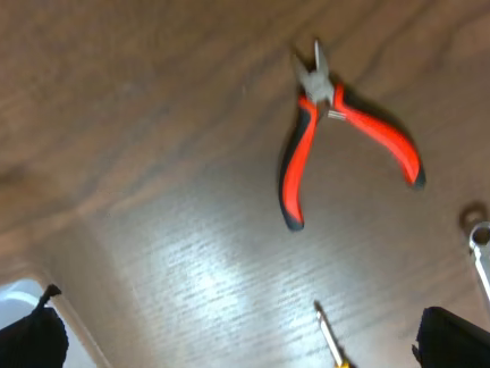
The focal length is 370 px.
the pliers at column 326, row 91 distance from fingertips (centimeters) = 15.2
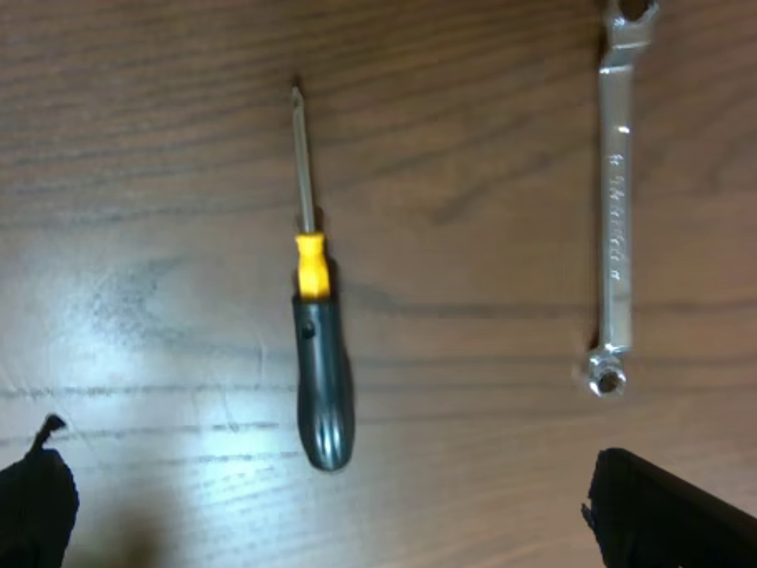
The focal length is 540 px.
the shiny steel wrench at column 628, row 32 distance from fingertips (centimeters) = 18.4
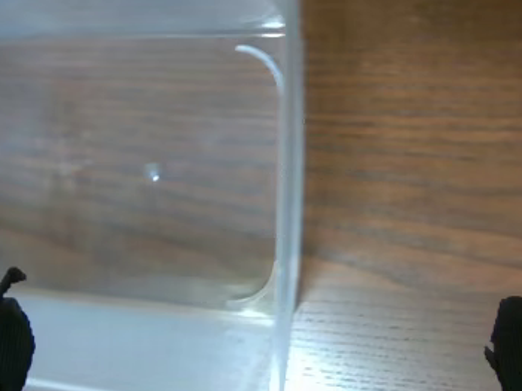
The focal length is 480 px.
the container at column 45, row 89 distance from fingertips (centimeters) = 25.9
